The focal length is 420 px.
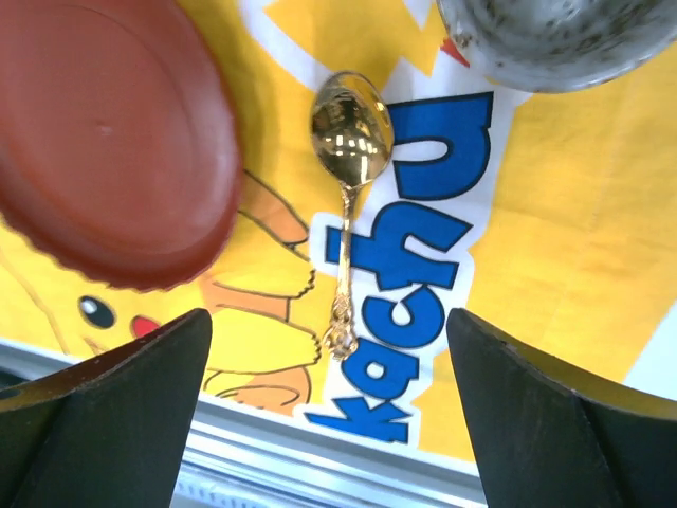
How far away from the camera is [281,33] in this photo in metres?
0.163

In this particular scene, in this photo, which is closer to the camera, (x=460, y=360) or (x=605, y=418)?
(x=605, y=418)

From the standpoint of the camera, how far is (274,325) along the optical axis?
0.251m

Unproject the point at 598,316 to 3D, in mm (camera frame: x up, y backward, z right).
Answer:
(-28, -192, 122)

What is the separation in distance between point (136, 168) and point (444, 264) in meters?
0.163

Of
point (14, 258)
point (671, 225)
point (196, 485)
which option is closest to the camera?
point (671, 225)

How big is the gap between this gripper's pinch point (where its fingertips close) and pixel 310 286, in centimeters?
8.0

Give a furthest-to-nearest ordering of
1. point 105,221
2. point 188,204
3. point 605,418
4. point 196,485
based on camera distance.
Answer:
point 196,485
point 105,221
point 188,204
point 605,418

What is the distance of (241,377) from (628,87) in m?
0.264

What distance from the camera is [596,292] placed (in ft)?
0.609

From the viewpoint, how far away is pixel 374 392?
0.853 ft

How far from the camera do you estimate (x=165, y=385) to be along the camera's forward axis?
0.108 meters

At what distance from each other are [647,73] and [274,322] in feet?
0.681

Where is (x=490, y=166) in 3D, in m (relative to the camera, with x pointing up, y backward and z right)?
(0.037, -0.169, 0.062)

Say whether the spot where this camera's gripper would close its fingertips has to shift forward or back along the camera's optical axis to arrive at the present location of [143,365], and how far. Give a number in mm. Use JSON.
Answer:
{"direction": "back", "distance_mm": 54}

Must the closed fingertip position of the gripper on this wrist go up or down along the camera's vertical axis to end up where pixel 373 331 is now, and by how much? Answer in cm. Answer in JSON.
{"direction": "down", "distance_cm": 2.2}

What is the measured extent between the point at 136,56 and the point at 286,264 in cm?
11.8

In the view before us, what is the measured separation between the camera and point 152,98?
0.191 m

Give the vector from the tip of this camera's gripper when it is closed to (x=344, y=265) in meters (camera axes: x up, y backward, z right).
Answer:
(0.016, -0.064, 0.007)

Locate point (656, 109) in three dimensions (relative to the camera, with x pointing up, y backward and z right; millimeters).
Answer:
(52, -144, 112)

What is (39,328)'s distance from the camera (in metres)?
0.321

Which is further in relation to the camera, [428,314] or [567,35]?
[428,314]

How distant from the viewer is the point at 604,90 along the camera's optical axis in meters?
0.145

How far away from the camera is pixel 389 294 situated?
0.217 m

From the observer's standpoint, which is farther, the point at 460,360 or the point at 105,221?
the point at 105,221

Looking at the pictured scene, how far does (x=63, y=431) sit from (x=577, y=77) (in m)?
0.146

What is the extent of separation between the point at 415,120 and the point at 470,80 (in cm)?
2.5
